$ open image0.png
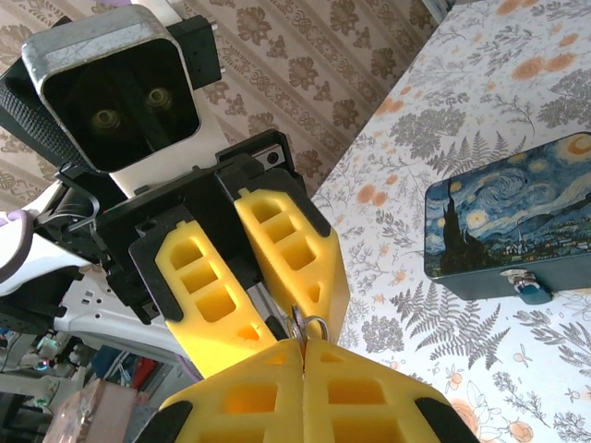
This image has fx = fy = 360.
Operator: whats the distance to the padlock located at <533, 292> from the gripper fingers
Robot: 0.35 m
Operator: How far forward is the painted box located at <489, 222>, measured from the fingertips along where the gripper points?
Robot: 0.26 m
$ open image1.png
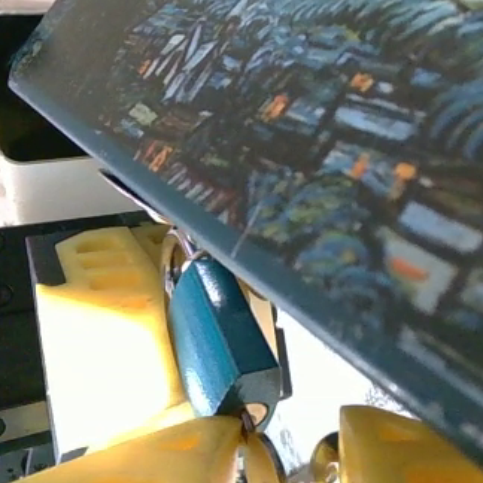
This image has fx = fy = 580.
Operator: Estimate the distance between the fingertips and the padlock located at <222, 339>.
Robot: 0.02 m
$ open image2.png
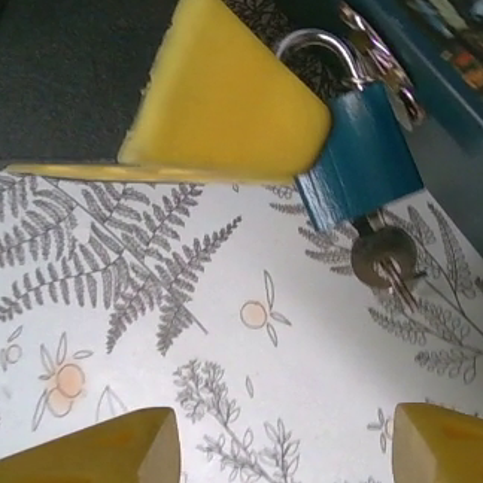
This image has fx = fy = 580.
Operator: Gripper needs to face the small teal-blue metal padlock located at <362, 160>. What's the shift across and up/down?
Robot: 0.02 m right and 0.03 m up
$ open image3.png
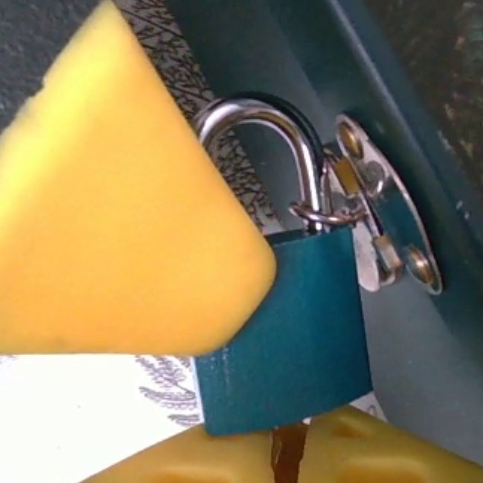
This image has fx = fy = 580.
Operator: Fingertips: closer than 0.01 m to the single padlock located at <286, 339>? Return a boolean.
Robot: False
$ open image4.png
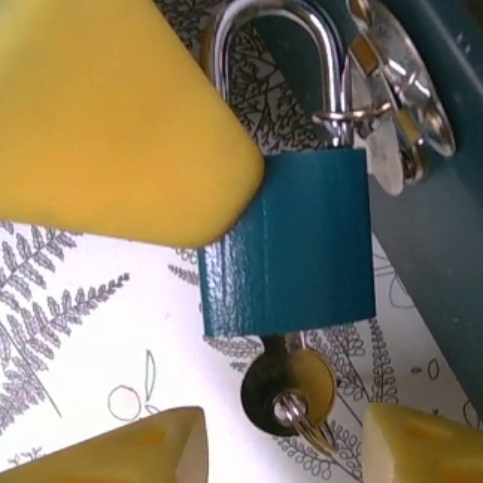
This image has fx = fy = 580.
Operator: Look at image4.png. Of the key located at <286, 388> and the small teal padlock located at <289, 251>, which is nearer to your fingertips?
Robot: The key
